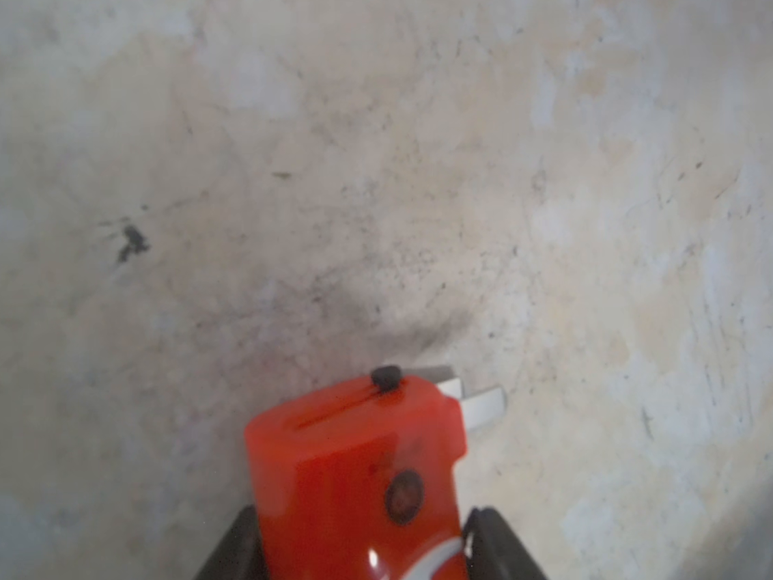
- from the fingertips, is the dark round badge under 0.8 inches away
= no
